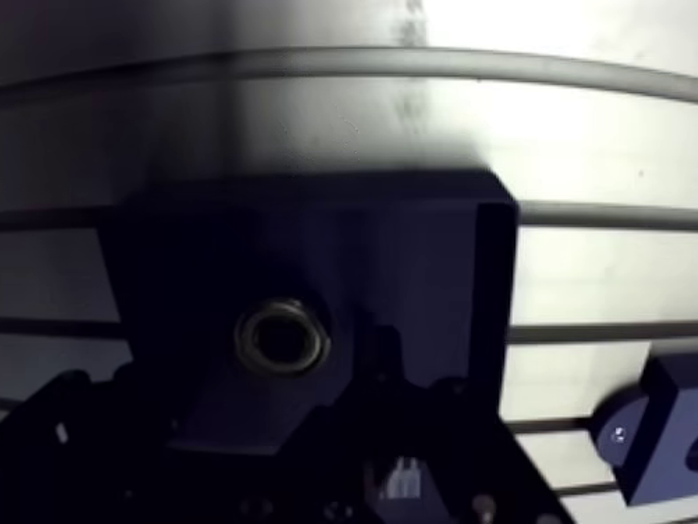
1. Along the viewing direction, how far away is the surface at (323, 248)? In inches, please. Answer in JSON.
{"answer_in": 7.0}
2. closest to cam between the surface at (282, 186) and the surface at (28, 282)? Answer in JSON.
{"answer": "surface at (282, 186)"}
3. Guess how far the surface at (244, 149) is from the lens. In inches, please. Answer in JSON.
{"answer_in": 6.7}
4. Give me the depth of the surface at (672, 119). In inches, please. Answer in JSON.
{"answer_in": 6.2}
